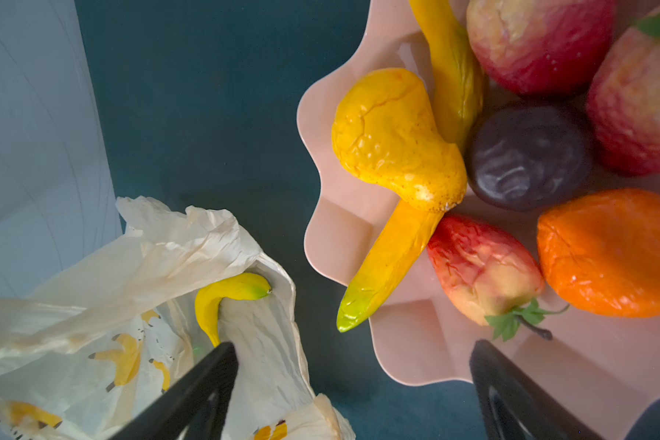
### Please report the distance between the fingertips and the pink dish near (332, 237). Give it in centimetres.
10.6 centimeters.

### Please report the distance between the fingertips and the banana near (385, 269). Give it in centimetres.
7.5 centimeters.

